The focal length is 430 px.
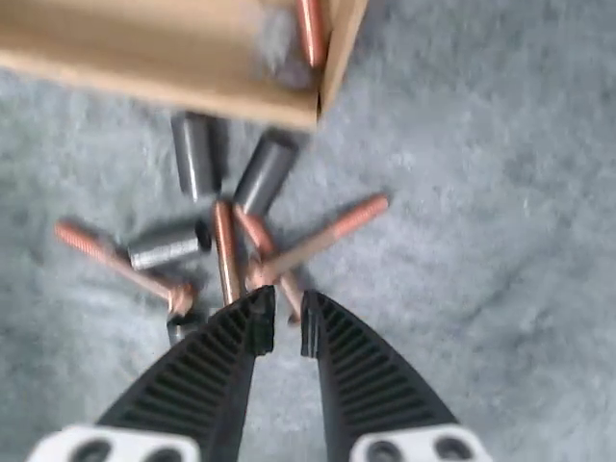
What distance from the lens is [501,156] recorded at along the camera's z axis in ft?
0.638

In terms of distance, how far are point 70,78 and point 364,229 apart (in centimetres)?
13.3

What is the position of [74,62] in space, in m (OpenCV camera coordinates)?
(-0.084, -0.059, 0.151)

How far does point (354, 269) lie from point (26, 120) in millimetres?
167

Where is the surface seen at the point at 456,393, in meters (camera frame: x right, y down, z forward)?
(0.078, 0.090, 0.243)

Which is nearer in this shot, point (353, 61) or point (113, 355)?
point (353, 61)

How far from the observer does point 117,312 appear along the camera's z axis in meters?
0.230

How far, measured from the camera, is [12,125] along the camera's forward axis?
0.649ft

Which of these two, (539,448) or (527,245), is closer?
(527,245)

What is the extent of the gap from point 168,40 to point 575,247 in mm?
206

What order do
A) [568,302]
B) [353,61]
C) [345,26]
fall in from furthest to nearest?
1. [568,302]
2. [353,61]
3. [345,26]

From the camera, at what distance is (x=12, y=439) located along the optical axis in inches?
10.35

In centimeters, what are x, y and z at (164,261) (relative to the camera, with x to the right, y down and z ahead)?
(-7.5, 1.4, 21.2)

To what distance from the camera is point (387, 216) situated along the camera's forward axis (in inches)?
8.12

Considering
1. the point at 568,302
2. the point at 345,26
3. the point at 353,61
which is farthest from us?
the point at 568,302

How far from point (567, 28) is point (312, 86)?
109 mm

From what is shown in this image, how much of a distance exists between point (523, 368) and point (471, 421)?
45mm

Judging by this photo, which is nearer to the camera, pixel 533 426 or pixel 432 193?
pixel 432 193

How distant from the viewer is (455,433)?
3.02 inches

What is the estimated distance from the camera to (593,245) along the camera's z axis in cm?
20.8

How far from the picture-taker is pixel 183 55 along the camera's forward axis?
181 mm

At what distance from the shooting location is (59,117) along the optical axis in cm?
19.5

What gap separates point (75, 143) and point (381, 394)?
18.1cm
